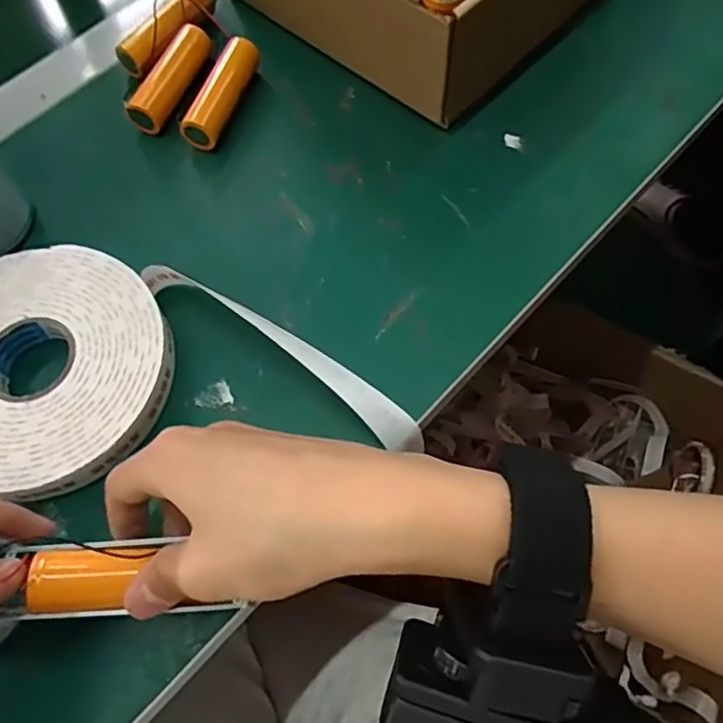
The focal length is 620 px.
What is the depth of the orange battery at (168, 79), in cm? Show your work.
Edge pixels: (202, 29), (136, 127)
Real size: about 7.1 cm
Size in pixels = sqrt((202 - 136)^2 + (127 - 29)^2) = 118 px
Distance from the camera = focal length * real size / size in pixels = 620 * 7.1 / 118 = 37.3 cm
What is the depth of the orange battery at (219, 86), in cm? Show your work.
Edge pixels: (249, 40), (192, 145)
Real size: about 7.2 cm
Size in pixels = sqrt((249 - 192)^2 + (145 - 40)^2) = 119 px
Distance from the camera = focal length * real size / size in pixels = 620 * 7.2 / 119 = 37.5 cm
